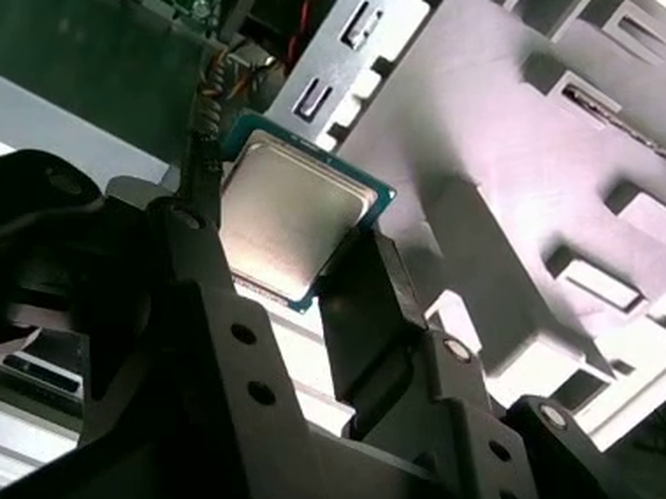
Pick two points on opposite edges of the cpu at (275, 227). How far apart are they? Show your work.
Actual size ~ 3.3 cm
Edges: (246, 280), (319, 150)
Size in pixels = sqrt((319 - 246)**2 + (280 - 150)**2) = 149 px
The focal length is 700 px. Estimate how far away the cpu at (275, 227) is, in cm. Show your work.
Distance = focal length * actual size / size in pixels = 700 * 3.3 / 149 = 15.5 cm
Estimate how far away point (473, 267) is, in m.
0.321
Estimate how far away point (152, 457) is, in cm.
7.7
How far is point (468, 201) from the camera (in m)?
0.361
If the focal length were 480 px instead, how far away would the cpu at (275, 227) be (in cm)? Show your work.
Distance = focal length * actual size / size in pixels = 480 * 3.3 / 149 = 10.6 cm
